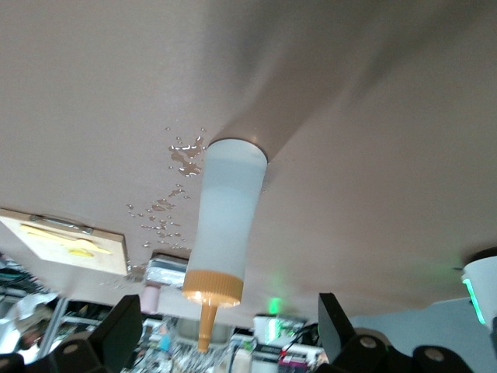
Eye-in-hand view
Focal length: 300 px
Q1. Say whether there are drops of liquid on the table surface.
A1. Yes, there are drops of liquid on the table.

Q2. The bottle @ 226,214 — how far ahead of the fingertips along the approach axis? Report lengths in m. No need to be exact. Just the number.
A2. 0.12

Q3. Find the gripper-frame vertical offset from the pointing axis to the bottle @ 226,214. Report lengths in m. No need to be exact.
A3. up: 0.02

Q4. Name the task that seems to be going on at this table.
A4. Possibly cleaning up a spill.

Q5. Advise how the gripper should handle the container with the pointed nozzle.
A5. Grip it gently without squeezing.

